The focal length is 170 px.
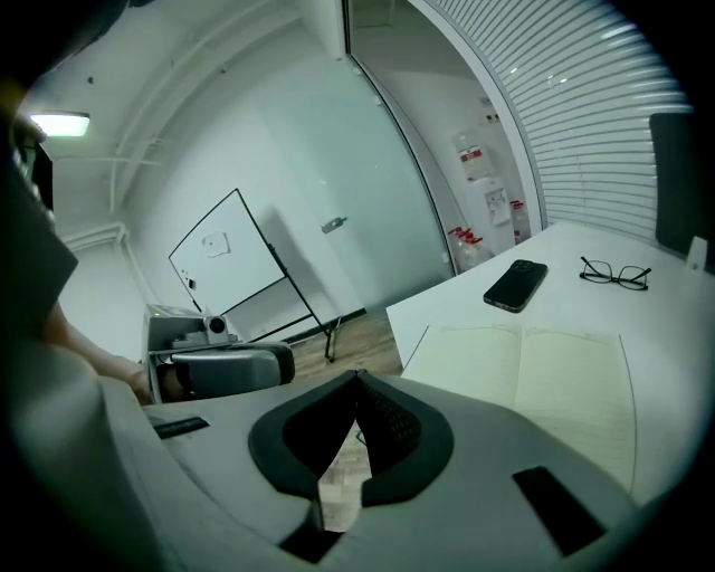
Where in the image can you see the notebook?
[537,380]

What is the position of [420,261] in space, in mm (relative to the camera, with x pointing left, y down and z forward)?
(-542, -189, 1397)

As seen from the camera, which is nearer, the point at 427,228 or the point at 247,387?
the point at 247,387

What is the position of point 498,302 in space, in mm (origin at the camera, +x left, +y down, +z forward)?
(-229, 30, 227)

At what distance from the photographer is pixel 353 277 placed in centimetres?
145.5

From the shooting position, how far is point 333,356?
4.868ft

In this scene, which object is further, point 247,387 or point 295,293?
point 295,293

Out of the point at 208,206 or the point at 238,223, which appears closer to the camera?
the point at 238,223

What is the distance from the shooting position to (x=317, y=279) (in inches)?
67.34

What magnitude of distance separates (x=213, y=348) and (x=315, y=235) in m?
1.530

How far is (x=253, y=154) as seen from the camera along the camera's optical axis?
48.01 inches

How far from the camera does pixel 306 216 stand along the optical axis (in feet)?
4.831

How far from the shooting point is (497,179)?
111.5 centimetres

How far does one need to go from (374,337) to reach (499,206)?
5.473 ft

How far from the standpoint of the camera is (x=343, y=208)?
123.4cm

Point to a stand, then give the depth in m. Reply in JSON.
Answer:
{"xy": [229, 268], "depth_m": 1.334}

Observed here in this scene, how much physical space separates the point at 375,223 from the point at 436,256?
59.5 centimetres

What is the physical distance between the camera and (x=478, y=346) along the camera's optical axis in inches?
7.64

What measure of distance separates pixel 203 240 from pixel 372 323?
5.962 feet
